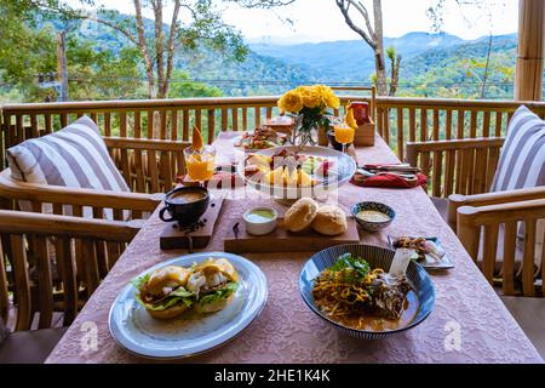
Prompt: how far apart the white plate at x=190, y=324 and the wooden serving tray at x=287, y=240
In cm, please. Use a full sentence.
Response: From the white plate at x=190, y=324 to the wooden serving tray at x=287, y=240 it is 31 centimetres.

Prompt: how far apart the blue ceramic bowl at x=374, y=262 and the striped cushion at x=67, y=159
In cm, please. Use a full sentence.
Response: From the blue ceramic bowl at x=374, y=262 to the striped cushion at x=67, y=159 it is 113 centimetres.

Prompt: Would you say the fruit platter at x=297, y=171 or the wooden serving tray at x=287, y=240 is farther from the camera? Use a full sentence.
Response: Seen from the camera, of the fruit platter at x=297, y=171 and the wooden serving tray at x=287, y=240 the further one is the fruit platter.

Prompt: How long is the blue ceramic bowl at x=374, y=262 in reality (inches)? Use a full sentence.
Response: At its longest, the blue ceramic bowl at x=374, y=262 measures roughly 10 inches.

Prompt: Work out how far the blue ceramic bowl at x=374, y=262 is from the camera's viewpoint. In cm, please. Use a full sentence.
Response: The z-distance from the camera to the blue ceramic bowl at x=374, y=262 is 100 centimetres.

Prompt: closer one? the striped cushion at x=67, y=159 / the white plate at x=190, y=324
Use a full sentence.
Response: Between the striped cushion at x=67, y=159 and the white plate at x=190, y=324, the one that comes first in depth is the white plate.

